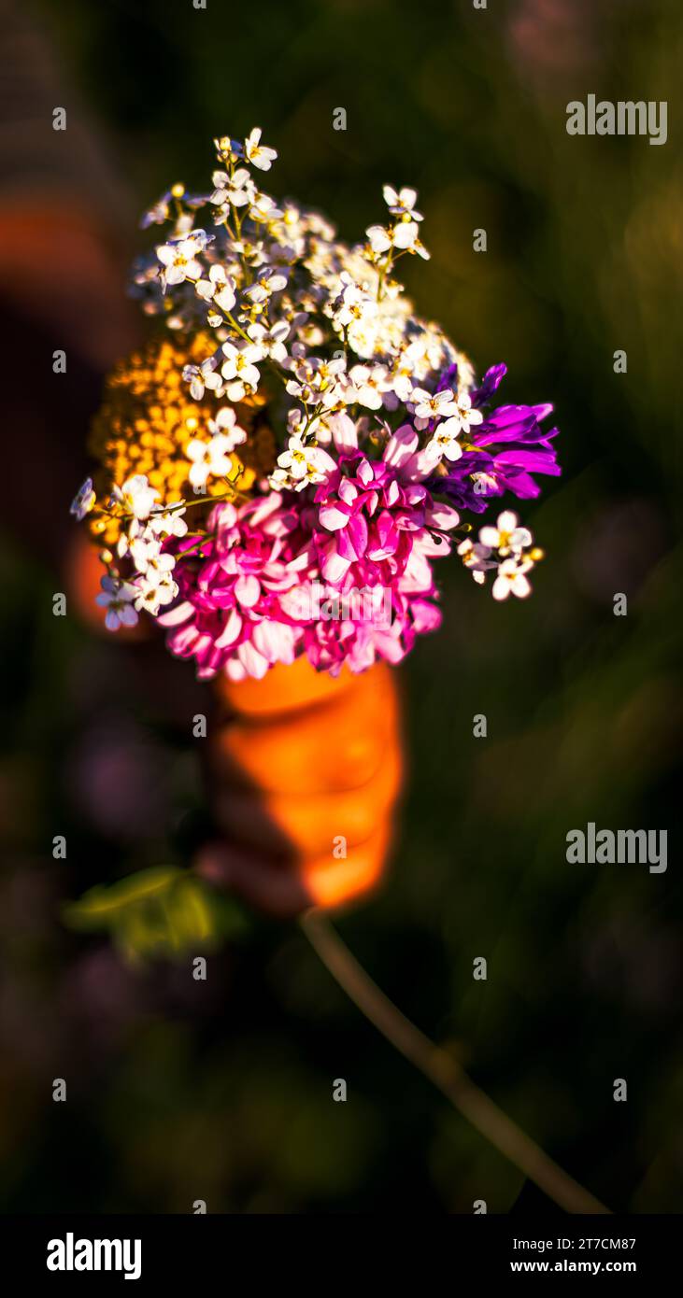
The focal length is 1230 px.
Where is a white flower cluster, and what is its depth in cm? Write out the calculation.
Position in the image: (300, 313)
Edge pixels: (163, 196), (459, 451)
Span in the image = sqrt((459 - 163)^2 + (451 - 196)^2) = 391 px
True span ≈ 7.2 cm
Distance from the camera = focal length * true span / span in the image = 1230 * 7.2 / 391 = 22.6 cm
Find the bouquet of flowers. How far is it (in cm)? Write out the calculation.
Position in the image: (297, 440)
Edge pixels: (227, 140), (352, 670)
Span in the image = sqrt((352 - 227)^2 + (670 - 140)^2) = 545 px
True span ≈ 9.9 cm
Distance from the camera = focal length * true span / span in the image = 1230 * 9.9 / 545 = 22.3 cm
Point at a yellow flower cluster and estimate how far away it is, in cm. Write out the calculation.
Position in the image: (166, 428)
Edge pixels: (89, 448), (263, 402)
Span in the image = sqrt((263 - 89)^2 + (448 - 402)^2) = 180 px
True span ≈ 3.4 cm
Distance from the camera = focal length * true span / span in the image = 1230 * 3.4 / 180 = 23.2 cm
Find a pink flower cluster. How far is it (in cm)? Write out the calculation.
Position in the image: (315, 570)
Edge pixels: (169, 645), (447, 505)
Span in the image = sqrt((447 - 169)^2 + (645 - 505)^2) = 311 px
True span ≈ 5.6 cm
Distance from the camera = focal length * true span / span in the image = 1230 * 5.6 / 311 = 22.1 cm
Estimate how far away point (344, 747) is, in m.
0.286
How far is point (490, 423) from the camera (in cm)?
21.7
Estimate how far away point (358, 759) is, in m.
0.289
